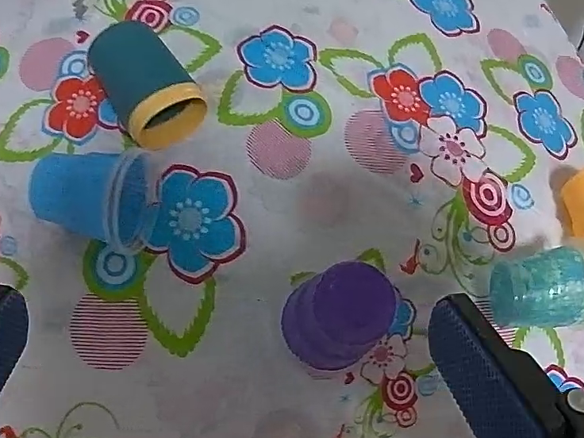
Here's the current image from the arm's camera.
Which way, up or down in the image, would the purple cup at 340,311 have to slide to end up at the blue cup at 102,197?
up
Is the 14 cm opening of the gripper too small for the blue cup at 102,197? Return a boolean.
false
Horizontally in the photo, is the path from the purple cup at 340,311 to the blue cup at 102,197 to the right or to the left?
left
